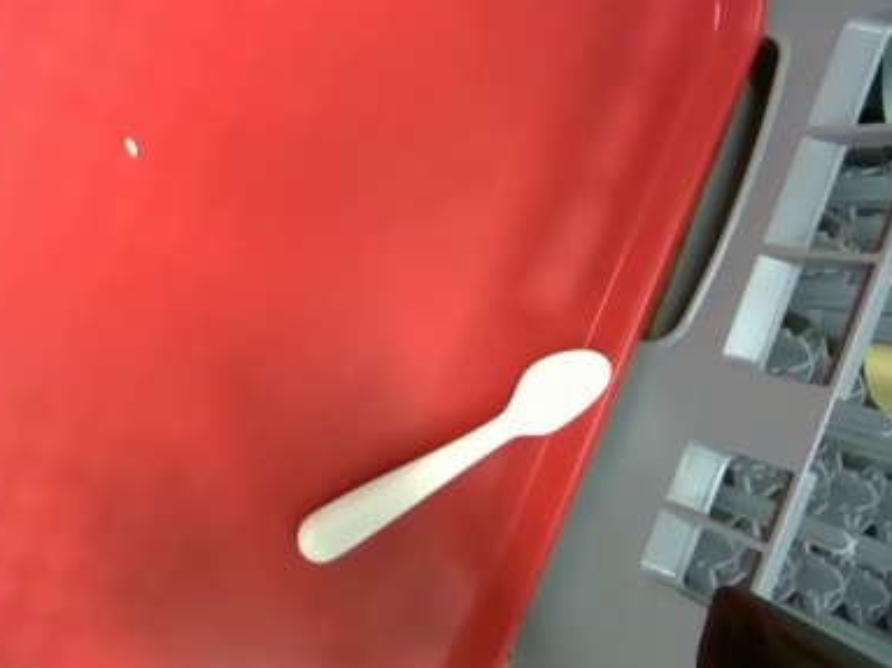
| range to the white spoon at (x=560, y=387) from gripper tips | 0.255 m |
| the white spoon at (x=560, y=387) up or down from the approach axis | down |
